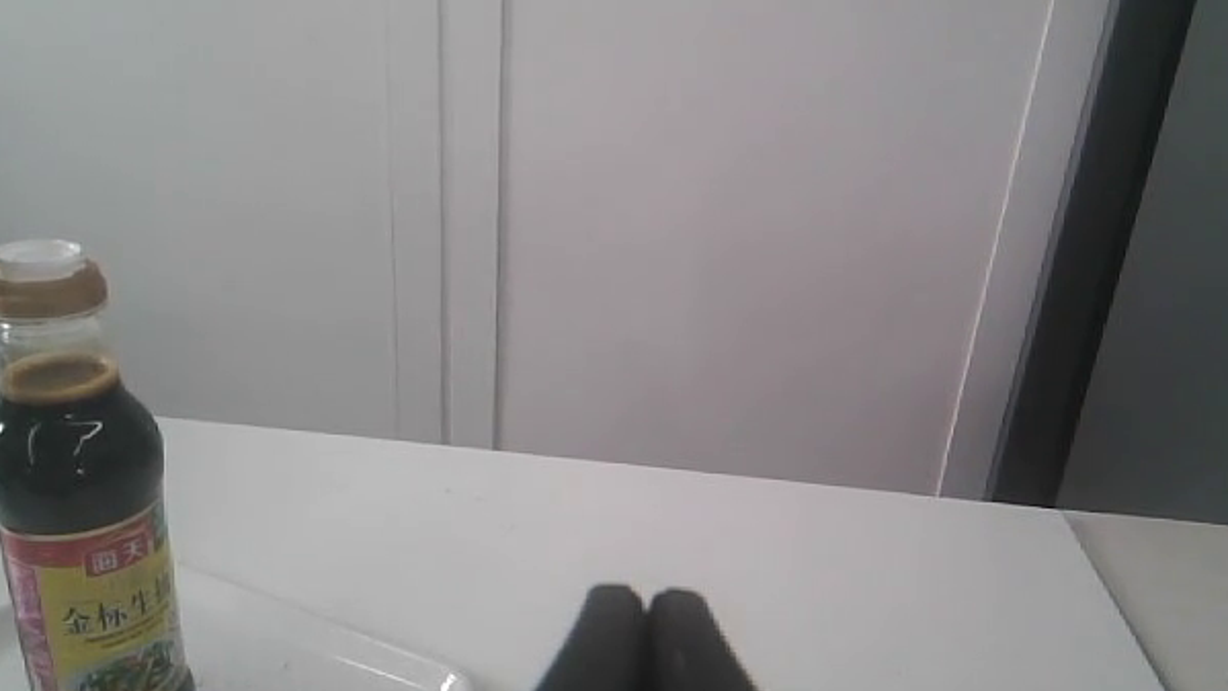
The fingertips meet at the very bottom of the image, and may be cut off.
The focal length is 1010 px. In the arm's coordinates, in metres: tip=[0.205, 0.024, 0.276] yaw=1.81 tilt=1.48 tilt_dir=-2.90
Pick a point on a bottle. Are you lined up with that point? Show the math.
Bottle: pixel (87, 523)
Going straight down, the gripper lands: below the image
Offset right in the image ≈ -0.210 m
Offset up in the image ≈ 0.244 m
Image right, in the arm's axes = (cos(yaw), sin(yaw)) = (cos(1.81), sin(1.81)) = (-0.237, 0.972)
Image up, in the arm's axes = (-sin(yaw), cos(yaw)) = (-0.972, -0.237)
Move = offset right · image right + offset up · image up = -0.210 · (-0.237, 0.972) + 0.244 · (-0.972, -0.237) = (-0.187, -0.262) m
Target = tip + move = (0.205, 0.024) + (-0.187, -0.262) = (0.018, -0.238) m
Distance to move = √((-0.187)² + (-0.262)²) = 0.322 m
Lined up (within 0.02 m)? 0.322 ≥ 0.02, so no
